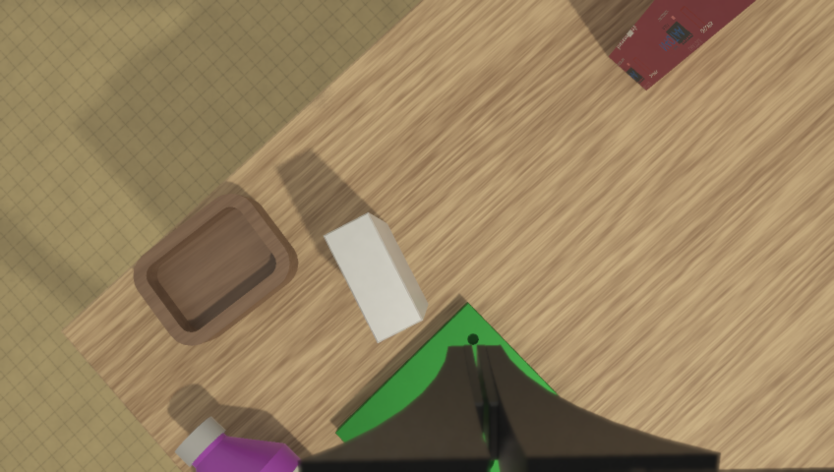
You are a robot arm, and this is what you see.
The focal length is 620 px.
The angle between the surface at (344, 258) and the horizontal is 0°.
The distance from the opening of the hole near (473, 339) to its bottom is 10 mm.
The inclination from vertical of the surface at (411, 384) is 90°.
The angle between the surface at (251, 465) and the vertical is 35°.
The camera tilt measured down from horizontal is 87°.
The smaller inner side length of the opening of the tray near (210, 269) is 54 mm.
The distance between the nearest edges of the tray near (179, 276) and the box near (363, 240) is 41 mm.
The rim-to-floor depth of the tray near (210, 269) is 16 mm.
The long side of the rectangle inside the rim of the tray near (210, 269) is 78 mm.
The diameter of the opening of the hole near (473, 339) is 8 mm.
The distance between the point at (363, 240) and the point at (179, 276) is 176 mm.
